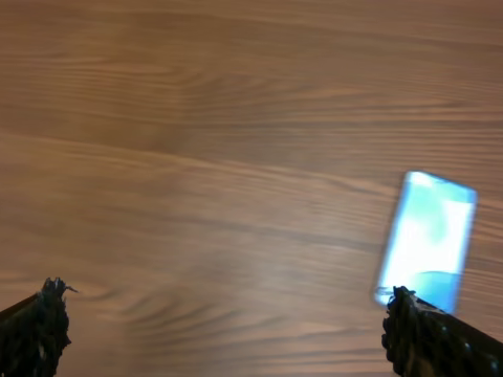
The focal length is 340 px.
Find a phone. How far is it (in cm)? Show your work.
Position in the image: (430, 236)
Endpoints: (390, 235), (466, 252)
Apparent size = √((466 − 390)² + (252 − 235)²) = 78 px
Physical size ≈ 8.3 cm
Depth = focal length × physical size ÷ apparent size = 340 × 8.3 ÷ 78 = 36.2 cm
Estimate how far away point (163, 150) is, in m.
0.41
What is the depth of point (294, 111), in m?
0.42
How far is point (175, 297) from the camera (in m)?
0.36
